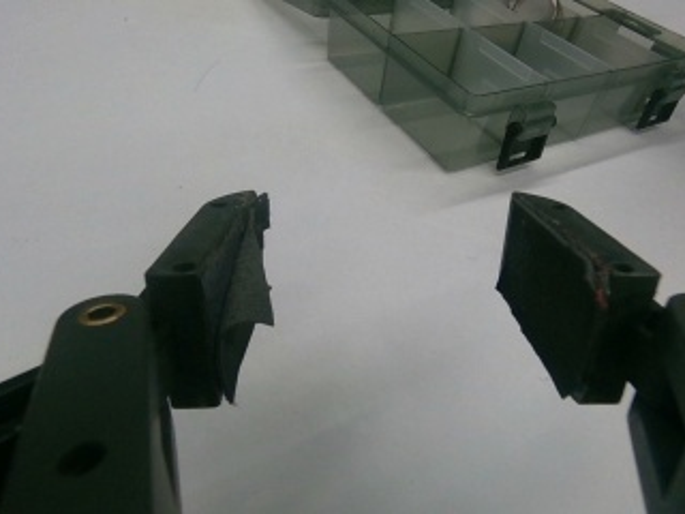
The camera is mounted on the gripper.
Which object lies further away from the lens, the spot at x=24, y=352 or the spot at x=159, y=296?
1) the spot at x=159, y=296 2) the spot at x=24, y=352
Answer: 2)
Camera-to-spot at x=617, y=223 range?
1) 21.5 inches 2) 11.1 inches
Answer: 2)
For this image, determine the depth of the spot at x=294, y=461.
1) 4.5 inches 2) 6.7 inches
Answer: 2)
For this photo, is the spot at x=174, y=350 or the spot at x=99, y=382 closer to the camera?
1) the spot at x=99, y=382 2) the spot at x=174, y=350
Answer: 1)
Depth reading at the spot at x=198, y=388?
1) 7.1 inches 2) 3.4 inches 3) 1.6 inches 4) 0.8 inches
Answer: 2)
